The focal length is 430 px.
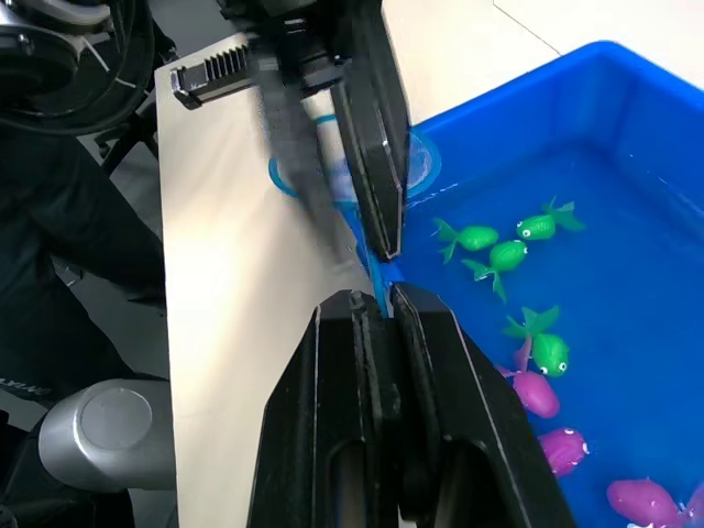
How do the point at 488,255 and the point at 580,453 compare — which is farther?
the point at 488,255

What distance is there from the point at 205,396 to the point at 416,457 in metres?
0.253

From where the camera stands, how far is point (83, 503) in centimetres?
34.4

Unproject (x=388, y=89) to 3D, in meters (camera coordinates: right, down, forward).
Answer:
(0.010, -0.045, 0.114)

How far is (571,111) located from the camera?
275 millimetres

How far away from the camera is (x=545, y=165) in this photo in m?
0.285

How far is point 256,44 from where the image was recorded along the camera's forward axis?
5.08 inches

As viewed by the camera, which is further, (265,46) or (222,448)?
(222,448)

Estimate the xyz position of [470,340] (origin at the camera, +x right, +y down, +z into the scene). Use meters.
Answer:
(0.019, 0.013, 0.070)

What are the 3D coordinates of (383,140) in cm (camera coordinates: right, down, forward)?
(0.8, -3.0, 10.9)

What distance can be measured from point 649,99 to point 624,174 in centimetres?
4.8

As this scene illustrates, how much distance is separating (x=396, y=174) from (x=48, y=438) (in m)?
0.387

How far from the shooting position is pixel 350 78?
11.7 cm

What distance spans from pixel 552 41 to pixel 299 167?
0.387 m

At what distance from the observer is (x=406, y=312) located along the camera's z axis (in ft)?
0.245

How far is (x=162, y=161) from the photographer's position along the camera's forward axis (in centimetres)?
46.1

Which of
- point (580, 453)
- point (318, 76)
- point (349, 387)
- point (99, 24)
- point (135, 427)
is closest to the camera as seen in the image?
point (349, 387)

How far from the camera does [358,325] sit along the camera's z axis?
0.073 meters

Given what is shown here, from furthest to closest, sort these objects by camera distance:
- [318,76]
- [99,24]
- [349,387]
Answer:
[99,24], [318,76], [349,387]

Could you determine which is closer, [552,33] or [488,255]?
[488,255]

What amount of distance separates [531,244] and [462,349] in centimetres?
20.9

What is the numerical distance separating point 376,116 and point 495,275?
6.39 inches

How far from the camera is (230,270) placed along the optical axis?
1.138 feet
